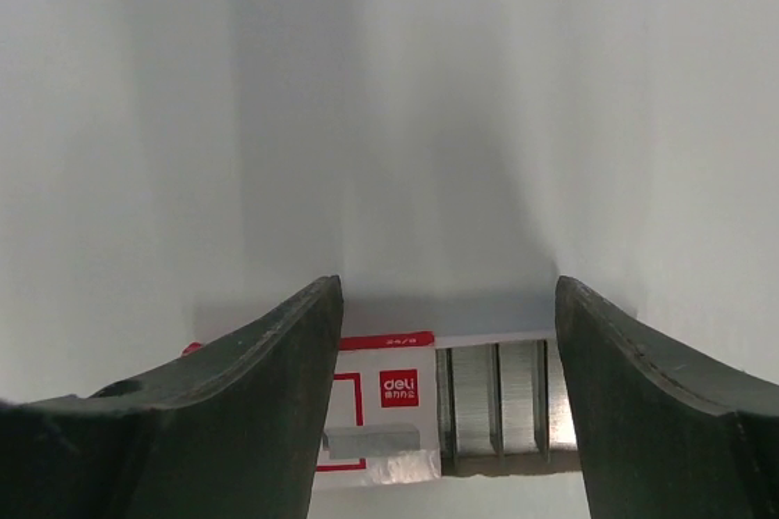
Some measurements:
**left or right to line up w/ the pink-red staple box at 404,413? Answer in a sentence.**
For the pink-red staple box at 404,413, it's left.

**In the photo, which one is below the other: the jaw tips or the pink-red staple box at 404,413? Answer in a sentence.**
In the photo, the pink-red staple box at 404,413 is below the jaw tips.

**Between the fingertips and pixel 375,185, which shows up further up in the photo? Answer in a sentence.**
In the photo, pixel 375,185 appears further up.

